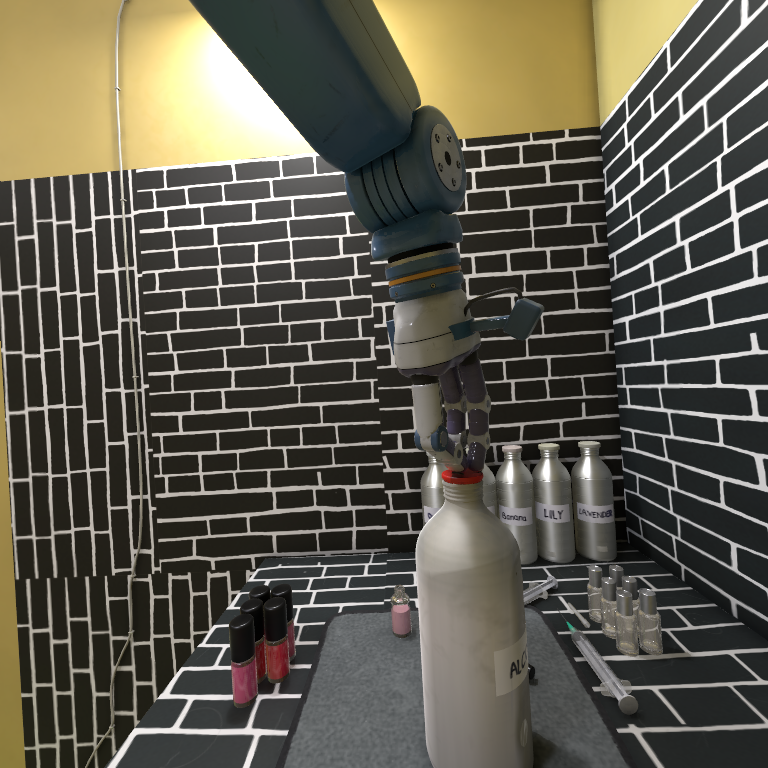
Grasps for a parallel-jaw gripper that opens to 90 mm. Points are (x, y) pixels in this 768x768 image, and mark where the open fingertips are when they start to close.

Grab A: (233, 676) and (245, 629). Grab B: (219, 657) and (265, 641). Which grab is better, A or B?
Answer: B

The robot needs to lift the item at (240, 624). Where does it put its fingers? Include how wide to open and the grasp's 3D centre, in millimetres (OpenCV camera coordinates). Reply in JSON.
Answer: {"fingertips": [[219, 655], [265, 640]], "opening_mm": 47, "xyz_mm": [-156, 292, 393]}

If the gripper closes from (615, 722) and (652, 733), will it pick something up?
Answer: No

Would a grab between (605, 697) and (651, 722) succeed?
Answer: No

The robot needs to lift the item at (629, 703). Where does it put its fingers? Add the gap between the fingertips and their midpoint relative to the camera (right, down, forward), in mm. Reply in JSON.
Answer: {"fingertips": [[600, 711], [654, 708]], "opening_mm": 52, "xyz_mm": [240, 321, 349]}

